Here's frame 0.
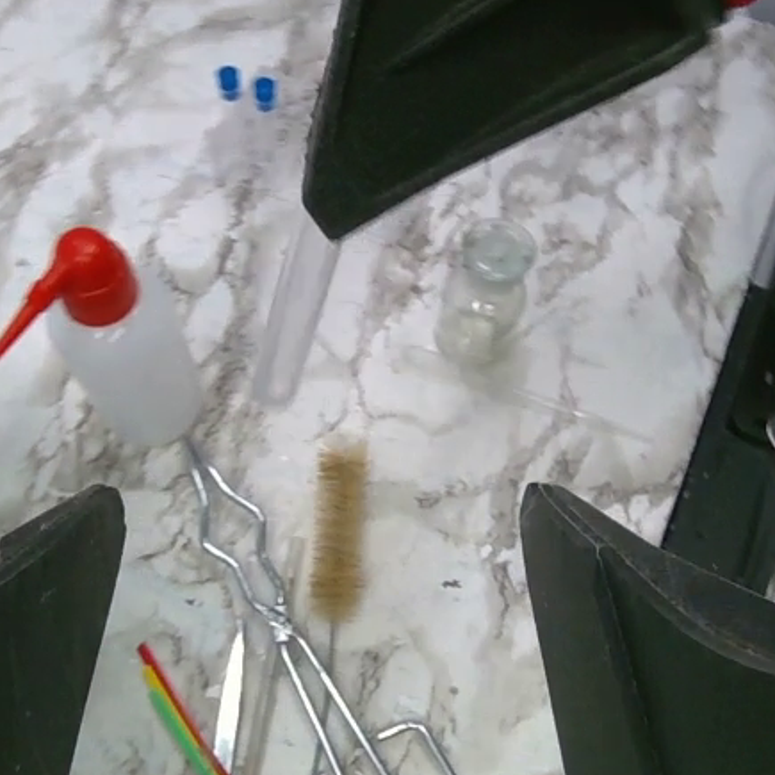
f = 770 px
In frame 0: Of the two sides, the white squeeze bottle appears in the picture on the left.
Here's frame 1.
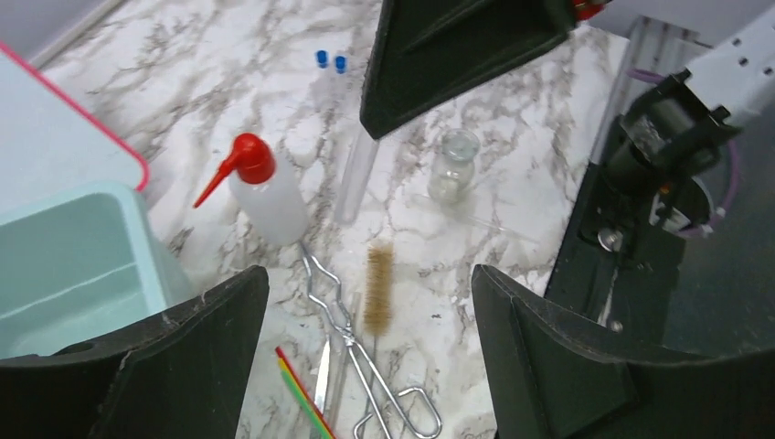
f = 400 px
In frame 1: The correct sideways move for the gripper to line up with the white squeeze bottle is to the left.
